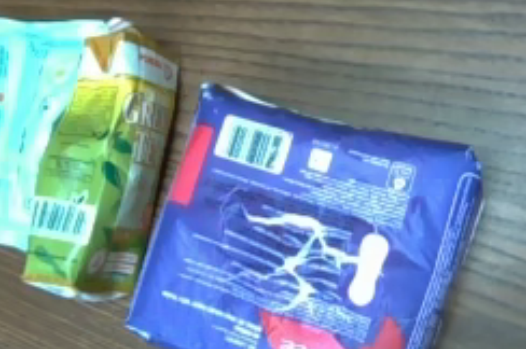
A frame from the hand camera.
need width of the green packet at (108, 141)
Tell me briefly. Probably around 5.8cm.
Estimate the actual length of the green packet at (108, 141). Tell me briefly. It's 13.4cm long.
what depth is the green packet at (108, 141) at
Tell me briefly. About 34.0cm from the camera.
